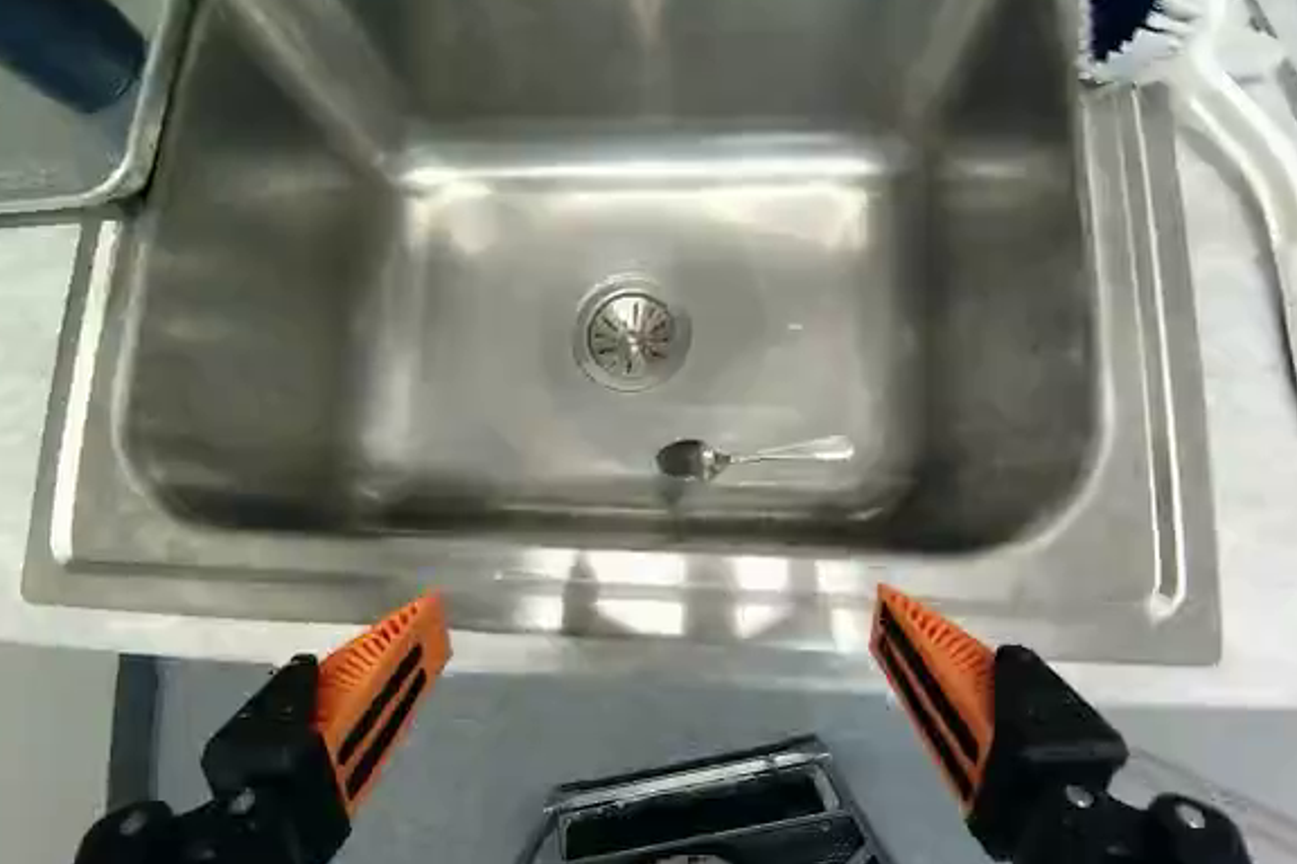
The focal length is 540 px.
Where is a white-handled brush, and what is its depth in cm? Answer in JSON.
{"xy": [1158, 7], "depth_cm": 24.8}
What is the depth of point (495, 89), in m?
0.453
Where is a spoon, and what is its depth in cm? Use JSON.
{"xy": [686, 459], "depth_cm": 46.3}
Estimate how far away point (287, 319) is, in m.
0.402
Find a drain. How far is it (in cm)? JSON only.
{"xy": [630, 339], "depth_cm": 48.9}
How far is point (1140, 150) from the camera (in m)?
0.274
